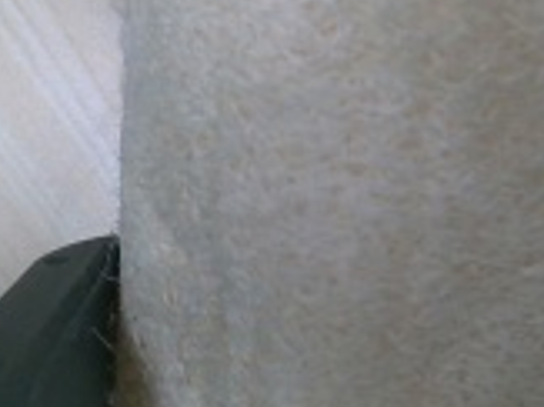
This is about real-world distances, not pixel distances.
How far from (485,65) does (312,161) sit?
17 mm

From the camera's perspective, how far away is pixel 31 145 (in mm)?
170

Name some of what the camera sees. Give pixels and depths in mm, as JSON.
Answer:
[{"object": "beige fuzzy roll", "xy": [392, 241], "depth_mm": 66}]

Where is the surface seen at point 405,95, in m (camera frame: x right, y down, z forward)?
(0.012, -0.009, 0.063)

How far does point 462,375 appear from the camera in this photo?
70 millimetres

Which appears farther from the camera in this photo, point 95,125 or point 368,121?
point 95,125

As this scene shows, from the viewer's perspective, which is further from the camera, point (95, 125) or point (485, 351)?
point (95, 125)

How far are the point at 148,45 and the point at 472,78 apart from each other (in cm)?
3.1

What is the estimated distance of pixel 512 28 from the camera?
6.2 centimetres

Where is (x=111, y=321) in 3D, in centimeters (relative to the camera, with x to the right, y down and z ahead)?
(-2.0, 1.5, 9.0)

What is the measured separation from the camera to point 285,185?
6.6 centimetres

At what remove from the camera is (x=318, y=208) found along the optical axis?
66 mm

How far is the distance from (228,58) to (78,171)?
10.9 cm

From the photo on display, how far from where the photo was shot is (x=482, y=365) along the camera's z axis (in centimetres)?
7.0

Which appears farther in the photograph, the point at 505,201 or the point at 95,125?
the point at 95,125

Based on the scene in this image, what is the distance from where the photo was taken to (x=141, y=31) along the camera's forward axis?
0.072 metres

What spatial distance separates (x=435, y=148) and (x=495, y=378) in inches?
0.96

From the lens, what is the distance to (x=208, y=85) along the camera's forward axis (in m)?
0.067
